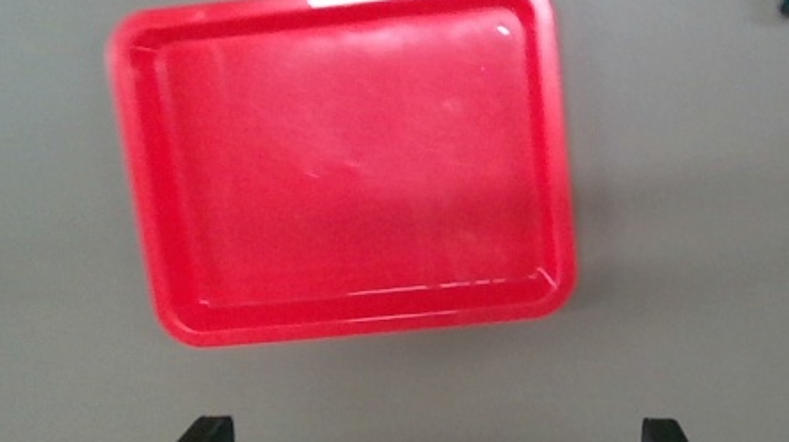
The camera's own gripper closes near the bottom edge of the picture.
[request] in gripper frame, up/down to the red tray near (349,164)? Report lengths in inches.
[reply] Roughly 1.4 inches up.
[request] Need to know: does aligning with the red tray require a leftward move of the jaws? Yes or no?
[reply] yes
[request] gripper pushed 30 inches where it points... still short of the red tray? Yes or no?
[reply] no
